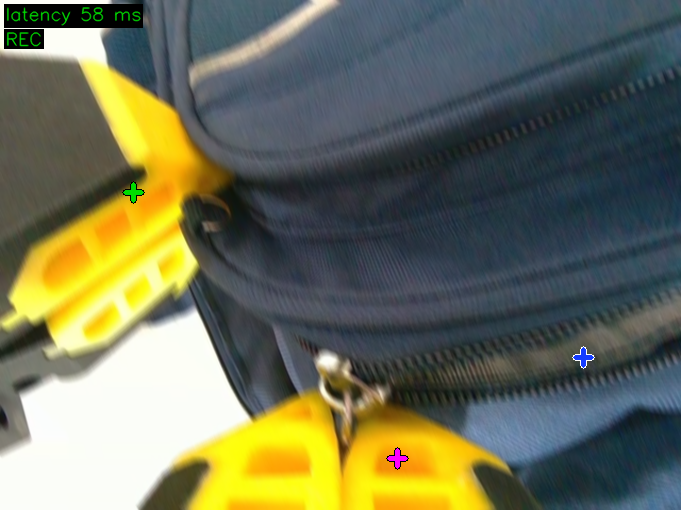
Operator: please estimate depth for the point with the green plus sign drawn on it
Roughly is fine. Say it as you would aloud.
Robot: Eight centimetres.
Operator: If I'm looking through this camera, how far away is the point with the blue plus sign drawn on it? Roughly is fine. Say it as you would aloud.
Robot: Eight centimetres.
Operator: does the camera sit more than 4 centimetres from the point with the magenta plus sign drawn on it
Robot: Yep.
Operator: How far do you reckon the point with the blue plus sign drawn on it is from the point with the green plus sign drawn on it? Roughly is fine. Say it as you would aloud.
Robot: Nine centimetres.
